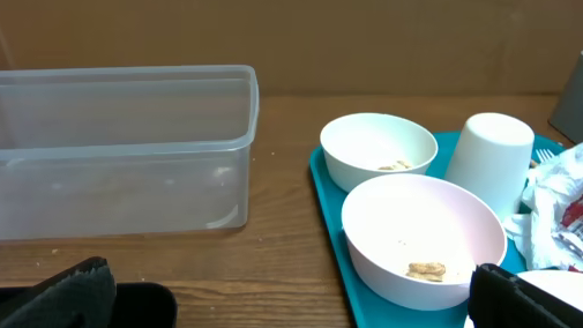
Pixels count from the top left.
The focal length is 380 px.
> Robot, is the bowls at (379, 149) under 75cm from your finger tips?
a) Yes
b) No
a
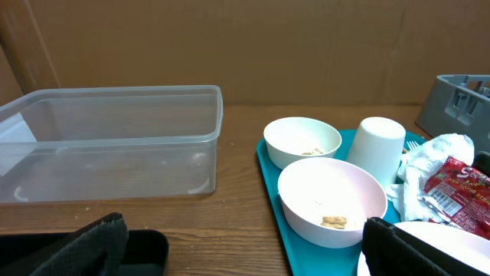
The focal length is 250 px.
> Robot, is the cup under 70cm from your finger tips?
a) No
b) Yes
b
